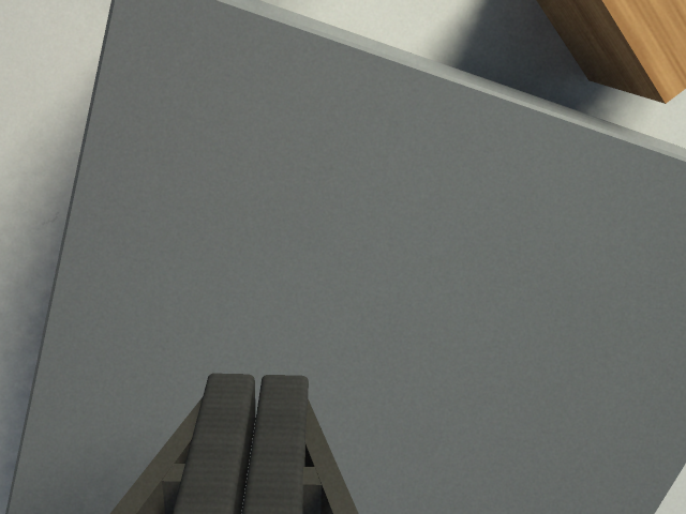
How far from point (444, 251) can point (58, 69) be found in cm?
13.2

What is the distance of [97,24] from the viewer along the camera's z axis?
0.20 m

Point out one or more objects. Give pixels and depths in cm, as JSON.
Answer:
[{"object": "box", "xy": [387, 273], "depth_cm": 15.5}]

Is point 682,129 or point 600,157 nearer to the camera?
point 600,157

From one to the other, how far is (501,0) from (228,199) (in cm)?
11.6

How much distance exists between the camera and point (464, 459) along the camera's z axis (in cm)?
17.6

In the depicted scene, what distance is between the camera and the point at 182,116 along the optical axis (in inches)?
5.46

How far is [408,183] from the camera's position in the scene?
14.8 centimetres

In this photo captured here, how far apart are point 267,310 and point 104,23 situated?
10.7 cm

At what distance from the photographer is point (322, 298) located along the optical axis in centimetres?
15.6

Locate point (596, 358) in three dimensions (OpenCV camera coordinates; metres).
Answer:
(0.062, 0.025, 0.168)

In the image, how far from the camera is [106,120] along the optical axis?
0.14 m

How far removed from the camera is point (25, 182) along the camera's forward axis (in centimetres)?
21.6

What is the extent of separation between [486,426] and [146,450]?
0.09 metres

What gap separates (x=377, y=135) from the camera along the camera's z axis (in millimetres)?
144

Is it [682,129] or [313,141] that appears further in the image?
[682,129]

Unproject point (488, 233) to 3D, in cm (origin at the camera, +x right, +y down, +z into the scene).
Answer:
(3.3, -0.5, 15.4)
